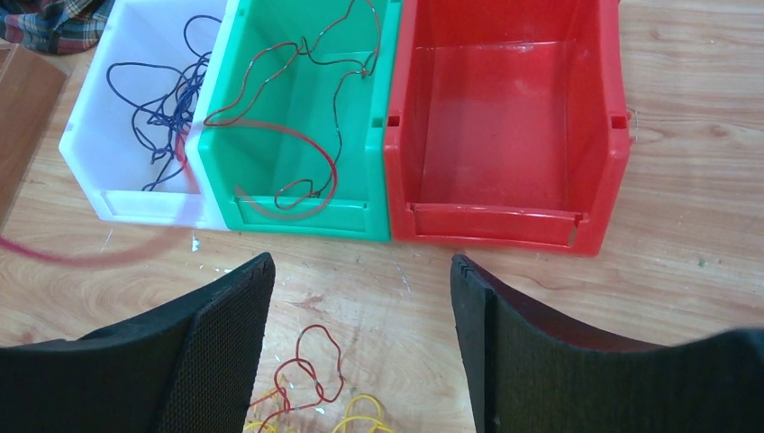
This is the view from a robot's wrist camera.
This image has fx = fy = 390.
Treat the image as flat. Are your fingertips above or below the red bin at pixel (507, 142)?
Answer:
In the image, the fingertips are below the red bin at pixel (507, 142).
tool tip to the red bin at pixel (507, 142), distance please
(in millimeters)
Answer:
Around 178 millimeters, I'd say.
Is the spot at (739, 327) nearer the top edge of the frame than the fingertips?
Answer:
No.
